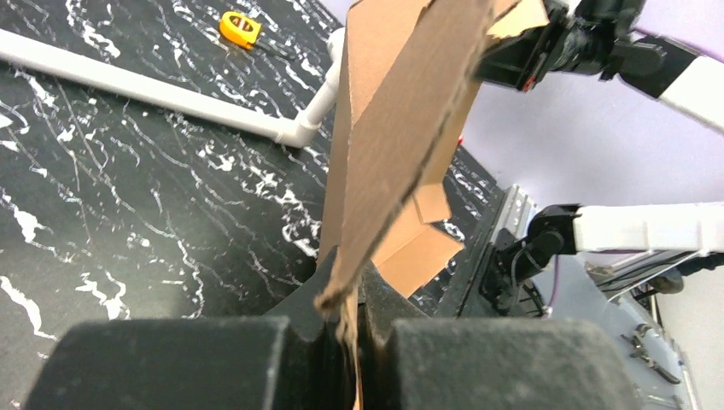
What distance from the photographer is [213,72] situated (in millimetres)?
511

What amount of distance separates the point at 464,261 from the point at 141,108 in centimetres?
49.7

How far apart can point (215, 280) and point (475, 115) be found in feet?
2.24

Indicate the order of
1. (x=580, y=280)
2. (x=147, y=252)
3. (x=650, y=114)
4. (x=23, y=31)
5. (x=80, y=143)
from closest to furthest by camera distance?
(x=147, y=252)
(x=80, y=143)
(x=23, y=31)
(x=650, y=114)
(x=580, y=280)

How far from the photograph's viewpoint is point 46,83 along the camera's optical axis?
0.37 m

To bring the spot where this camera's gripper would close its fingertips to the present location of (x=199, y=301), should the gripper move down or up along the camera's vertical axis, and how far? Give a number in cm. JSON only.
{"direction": "down", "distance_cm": 6.7}

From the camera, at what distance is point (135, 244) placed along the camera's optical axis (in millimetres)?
329

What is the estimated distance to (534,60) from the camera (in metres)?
0.44

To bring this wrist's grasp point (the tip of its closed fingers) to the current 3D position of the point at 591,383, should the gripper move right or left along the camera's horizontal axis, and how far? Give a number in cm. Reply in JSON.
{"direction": "right", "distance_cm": 2.2}

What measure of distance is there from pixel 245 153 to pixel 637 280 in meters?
0.86

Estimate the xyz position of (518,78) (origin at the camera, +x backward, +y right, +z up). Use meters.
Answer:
(-0.464, 0.207, 0.165)

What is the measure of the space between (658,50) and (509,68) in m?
0.16

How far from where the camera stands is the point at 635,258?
0.82 m

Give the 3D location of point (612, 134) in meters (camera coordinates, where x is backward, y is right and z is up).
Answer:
(-0.719, 0.507, 0.146)

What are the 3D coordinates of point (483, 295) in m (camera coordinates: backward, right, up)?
(-0.577, 0.201, -0.137)

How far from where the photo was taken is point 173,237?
1.158 ft

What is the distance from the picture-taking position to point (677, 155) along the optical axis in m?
0.69

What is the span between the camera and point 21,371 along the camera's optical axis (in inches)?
9.63

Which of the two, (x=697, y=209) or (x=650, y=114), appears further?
(x=650, y=114)

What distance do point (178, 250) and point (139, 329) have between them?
13.76 inches

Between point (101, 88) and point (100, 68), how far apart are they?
20 millimetres

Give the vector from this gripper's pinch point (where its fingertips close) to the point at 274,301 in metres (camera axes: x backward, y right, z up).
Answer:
(-0.225, -0.080, -0.076)

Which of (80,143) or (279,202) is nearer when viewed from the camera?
(80,143)

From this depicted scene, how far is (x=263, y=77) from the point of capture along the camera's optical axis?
56.7 cm

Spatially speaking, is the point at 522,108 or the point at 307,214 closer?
the point at 307,214

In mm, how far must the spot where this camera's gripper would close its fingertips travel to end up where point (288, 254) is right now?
277

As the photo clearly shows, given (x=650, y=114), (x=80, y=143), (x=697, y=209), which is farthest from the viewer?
(x=650, y=114)
